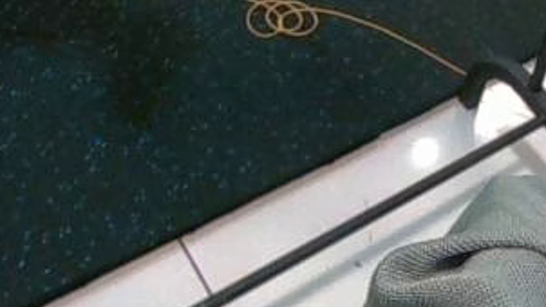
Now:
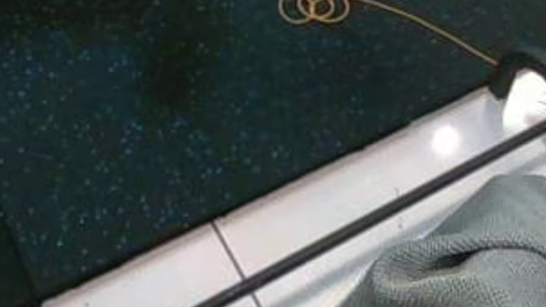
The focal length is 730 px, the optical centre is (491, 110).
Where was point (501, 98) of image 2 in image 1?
[471, 108]
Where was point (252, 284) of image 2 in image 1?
[219, 299]
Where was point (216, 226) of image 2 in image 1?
[182, 243]
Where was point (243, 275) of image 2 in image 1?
[210, 291]
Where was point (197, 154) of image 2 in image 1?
[164, 170]
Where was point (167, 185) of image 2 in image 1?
[132, 202]
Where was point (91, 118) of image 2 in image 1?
[54, 135]
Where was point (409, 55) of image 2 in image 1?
[378, 66]
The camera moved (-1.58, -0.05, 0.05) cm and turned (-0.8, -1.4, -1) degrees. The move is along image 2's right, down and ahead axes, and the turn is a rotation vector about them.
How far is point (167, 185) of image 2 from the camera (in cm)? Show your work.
In image 1: (132, 202)
Lens distortion: small
With the camera's turn undone = (132, 202) rotated by (0.8, 1.4, 1) degrees = (153, 185)
Disparity in x = 153 - 167 = -14 px
Pixels from centre = 153 - 491 = -338 px
Depth = (focal length × move right - pixels from centre × move ahead) / disparity = (730 × (-1.58) - (-338) × 0.05) / (-14) = (-1153.4 - (-16.9)) / (-14) = -1136.5 / (-14) = 81.2 cm
